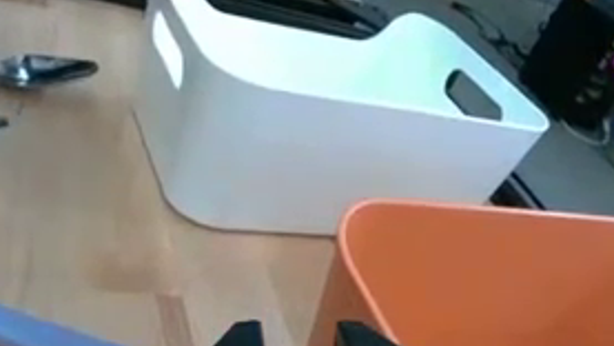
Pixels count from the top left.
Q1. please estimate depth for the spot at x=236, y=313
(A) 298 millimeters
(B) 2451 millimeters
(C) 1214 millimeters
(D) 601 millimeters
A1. (A) 298 millimeters

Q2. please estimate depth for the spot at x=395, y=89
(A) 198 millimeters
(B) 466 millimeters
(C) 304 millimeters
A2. (B) 466 millimeters

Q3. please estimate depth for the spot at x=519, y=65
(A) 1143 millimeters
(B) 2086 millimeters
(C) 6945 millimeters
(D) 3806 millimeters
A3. (D) 3806 millimeters

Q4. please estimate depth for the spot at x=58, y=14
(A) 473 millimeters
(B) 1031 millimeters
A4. (A) 473 millimeters

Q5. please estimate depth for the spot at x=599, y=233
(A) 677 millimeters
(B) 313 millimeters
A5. (B) 313 millimeters

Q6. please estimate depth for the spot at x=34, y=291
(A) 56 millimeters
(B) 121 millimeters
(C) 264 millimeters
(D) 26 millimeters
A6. (C) 264 millimeters

